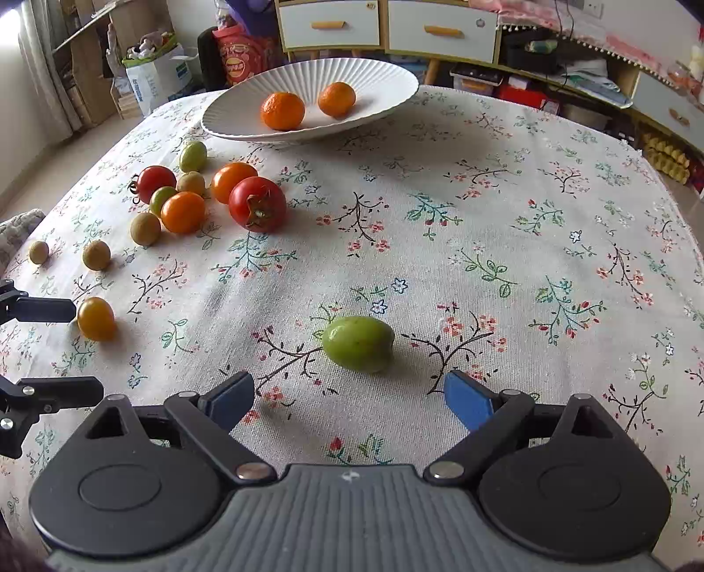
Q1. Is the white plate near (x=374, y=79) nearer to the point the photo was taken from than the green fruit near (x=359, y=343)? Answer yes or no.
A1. No

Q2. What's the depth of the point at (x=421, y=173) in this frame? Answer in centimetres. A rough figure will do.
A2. Around 24 centimetres

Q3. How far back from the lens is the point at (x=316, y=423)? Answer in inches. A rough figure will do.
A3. Around 6 inches

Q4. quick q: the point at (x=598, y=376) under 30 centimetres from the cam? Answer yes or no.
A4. Yes

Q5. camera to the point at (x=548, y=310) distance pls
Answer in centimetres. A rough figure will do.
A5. Around 17 centimetres

